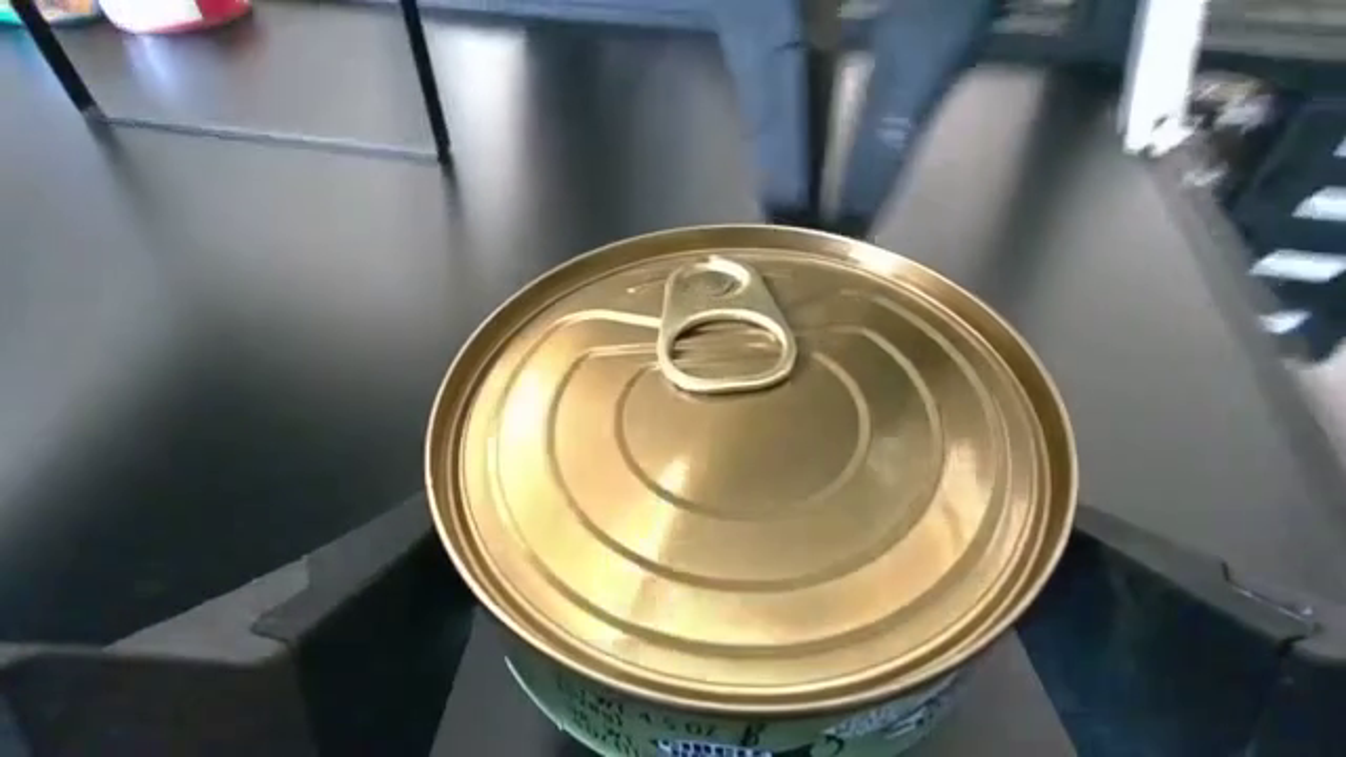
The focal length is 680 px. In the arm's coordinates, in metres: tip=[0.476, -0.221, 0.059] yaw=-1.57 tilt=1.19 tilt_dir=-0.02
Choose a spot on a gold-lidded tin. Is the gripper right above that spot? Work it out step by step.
Gold-lidded tin: at (751, 463)
Going straight down, the gripper lands at: (741, 503)
Gap right in the picture: about -0.002 m
Gap up in the picture: about -0.010 m (measured parallel to the ground, though from here the point appears above the landing spot)
Picture right, in the arm's axes = (cos(yaw), sin(yaw)) = (cos(-1.57), sin(-1.57)) = (0.001, -1.000)
Picture up, in the arm's axes = (-sin(yaw), cos(yaw)) = (1.000, 0.001)
Move = gap right * picture right + gap up * picture up = -0.002 * (0.001, -1.000) + (-0.010) * (1.000, 0.001) = (-0.010, 0.002) m
Goal = tip + move = (0.476, -0.221) + (-0.010, 0.002) = (0.466, -0.219) m
Length of the move = sqrt((-0.010)^2 + 0.002^2) = 0.010 m
Lined up (within 0.02 m)? 0.010 < 0.02, so yes
